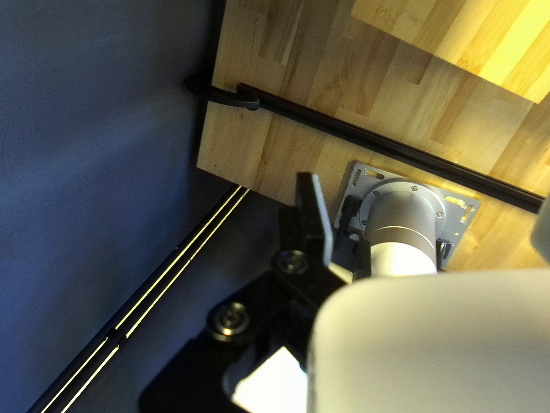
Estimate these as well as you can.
For this photo, is pixel x=519, y=346 or pixel x=521, y=150 closer to the camera?
Answer:
pixel x=519, y=346
Between pixel x=533, y=169 and pixel x=119, y=88, which is at greater depth?
Answer:
pixel x=533, y=169
Determine whether pixel x=265, y=250 or pixel x=254, y=66 is closer to the camera.
Answer:
pixel x=254, y=66
How far does pixel x=373, y=175 lie from the point of view of this shot in cm? Number only.
Answer:
61.8
What is the direct line distance between pixel x=119, y=88 and pixel x=254, y=66 in cm? Number only.
Answer:
21.3
